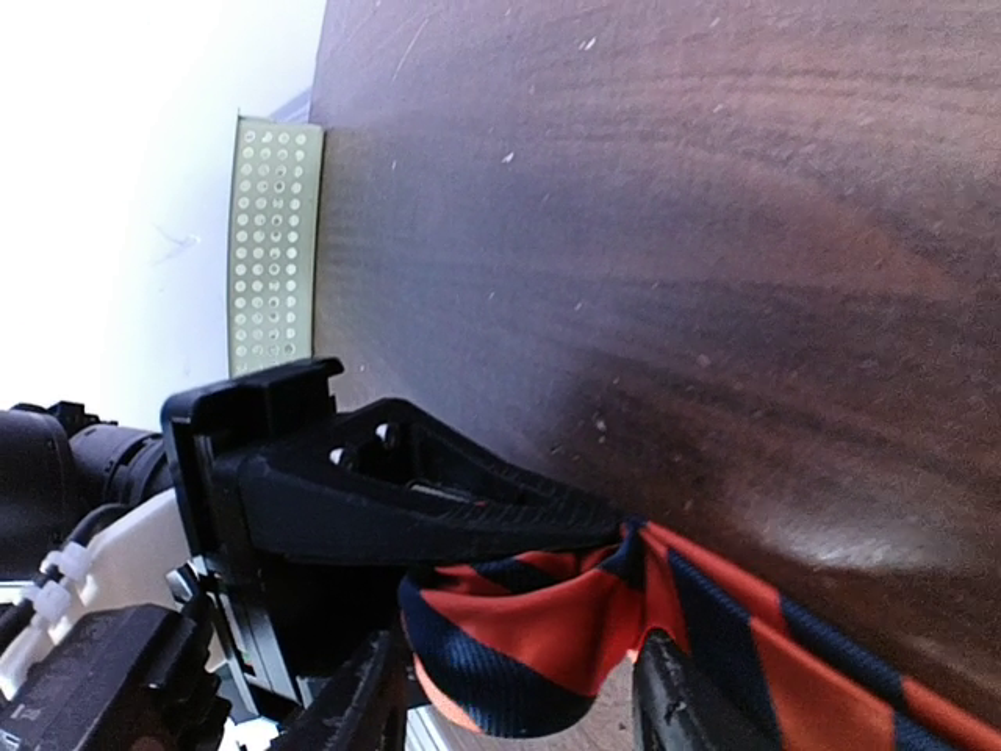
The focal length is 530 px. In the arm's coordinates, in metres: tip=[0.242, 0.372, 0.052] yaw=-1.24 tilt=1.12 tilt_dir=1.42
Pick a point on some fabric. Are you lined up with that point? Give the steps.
Fabric: at (520, 637)
Going straight down, the gripper lands at: (517, 656)
Gap right in the image ≈ 0.003 m
Gap up in the image ≈ 0.006 m
Image right, in the arm's axes = (cos(yaw), sin(yaw)) = (cos(-1.24), sin(-1.24)) = (0.325, -0.946)
Image up, in the arm's axes = (-sin(yaw), cos(yaw)) = (0.946, 0.325)
Move = gap right × image right + gap up × image up = 0.003 × (0.325, -0.946) + 0.006 × (0.946, 0.325) = (0.007, -0.001) m
Target = tip + move = (0.242, 0.372) + (0.007, -0.001) = (0.249, 0.371) m
Distance to move = √(0.007² + (-0.001)²) = 0.007 m
Lined up (within 0.02 m)? 0.007 < 0.02, so yes
